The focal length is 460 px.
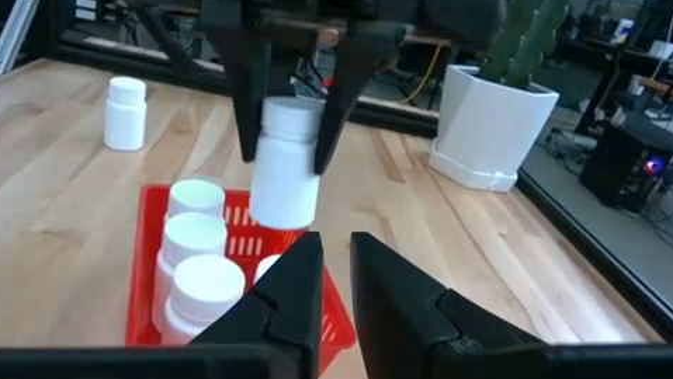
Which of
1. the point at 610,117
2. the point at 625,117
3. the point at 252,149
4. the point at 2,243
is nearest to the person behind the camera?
the point at 252,149

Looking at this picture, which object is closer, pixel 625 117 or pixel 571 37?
pixel 625 117

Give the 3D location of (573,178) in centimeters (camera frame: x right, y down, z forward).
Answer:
(173.9, -7.9, 347.8)

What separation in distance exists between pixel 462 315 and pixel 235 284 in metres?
0.177

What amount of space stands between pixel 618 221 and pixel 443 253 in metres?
2.999

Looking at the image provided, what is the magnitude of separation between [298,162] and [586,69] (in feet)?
13.547

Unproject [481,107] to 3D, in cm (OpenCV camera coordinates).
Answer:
(18.2, -10.5, 59.1)

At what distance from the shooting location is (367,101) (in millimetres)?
820

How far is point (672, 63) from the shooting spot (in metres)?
3.283

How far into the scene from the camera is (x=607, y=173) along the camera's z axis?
3.180m

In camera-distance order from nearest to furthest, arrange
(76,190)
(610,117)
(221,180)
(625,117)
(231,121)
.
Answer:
(76,190) < (221,180) < (231,121) < (625,117) < (610,117)

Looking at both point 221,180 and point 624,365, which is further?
point 221,180

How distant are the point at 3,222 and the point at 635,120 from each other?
3590mm

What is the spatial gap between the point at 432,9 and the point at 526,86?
452 mm

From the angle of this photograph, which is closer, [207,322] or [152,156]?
[207,322]

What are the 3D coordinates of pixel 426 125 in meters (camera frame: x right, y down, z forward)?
(0.152, -0.110, 0.794)

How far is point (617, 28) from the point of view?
366.4cm

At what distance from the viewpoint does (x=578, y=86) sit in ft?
12.428

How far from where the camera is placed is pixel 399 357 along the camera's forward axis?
7.5 centimetres

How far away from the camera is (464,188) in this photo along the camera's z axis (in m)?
0.628

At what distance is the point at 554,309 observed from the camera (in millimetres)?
424

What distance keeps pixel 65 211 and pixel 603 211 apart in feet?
10.882

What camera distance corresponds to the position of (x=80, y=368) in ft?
0.106
